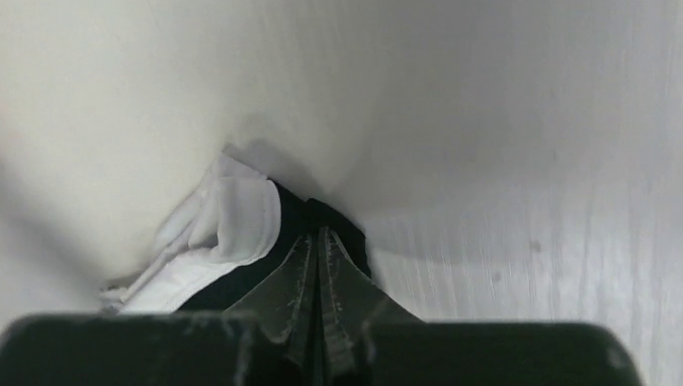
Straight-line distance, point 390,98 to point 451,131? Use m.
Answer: About 0.017 metres.
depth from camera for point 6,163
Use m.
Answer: About 0.223 metres.
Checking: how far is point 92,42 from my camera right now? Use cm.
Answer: About 14.7 centimetres.
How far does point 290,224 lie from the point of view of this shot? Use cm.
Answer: About 14.6 centimetres.
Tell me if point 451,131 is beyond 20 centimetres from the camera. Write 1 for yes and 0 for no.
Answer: 0
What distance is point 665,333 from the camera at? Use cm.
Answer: About 11.7 centimetres.
